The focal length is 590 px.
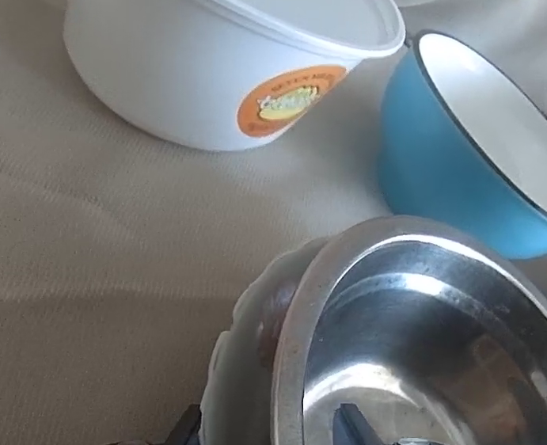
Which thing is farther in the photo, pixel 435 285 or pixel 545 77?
pixel 545 77

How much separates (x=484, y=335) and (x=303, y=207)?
10.5 cm

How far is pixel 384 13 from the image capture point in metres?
0.252

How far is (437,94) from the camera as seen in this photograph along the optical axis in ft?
0.841

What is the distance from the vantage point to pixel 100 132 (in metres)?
0.224

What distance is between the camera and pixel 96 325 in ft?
0.570

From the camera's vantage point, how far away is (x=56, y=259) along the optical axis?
18.0 cm

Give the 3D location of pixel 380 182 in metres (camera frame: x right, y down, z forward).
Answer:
(0.055, -0.021, 0.307)

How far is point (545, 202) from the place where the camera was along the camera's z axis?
0.323 metres

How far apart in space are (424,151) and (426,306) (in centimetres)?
10.1

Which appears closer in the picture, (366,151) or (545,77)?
(366,151)

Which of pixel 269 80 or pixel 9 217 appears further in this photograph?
pixel 269 80

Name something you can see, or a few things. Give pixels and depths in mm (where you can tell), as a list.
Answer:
- white plastic tub [216,5]: 179 mm
- white floral bowl [231,386]
- blue bowl [483,140]
- steel bowl [437,355]: 191 mm

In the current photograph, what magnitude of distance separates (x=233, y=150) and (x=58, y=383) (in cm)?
12.9

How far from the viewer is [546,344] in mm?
184

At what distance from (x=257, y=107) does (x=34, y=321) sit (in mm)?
112

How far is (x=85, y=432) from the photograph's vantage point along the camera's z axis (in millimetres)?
153

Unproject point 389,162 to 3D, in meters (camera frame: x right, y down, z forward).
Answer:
(0.058, -0.030, 0.295)
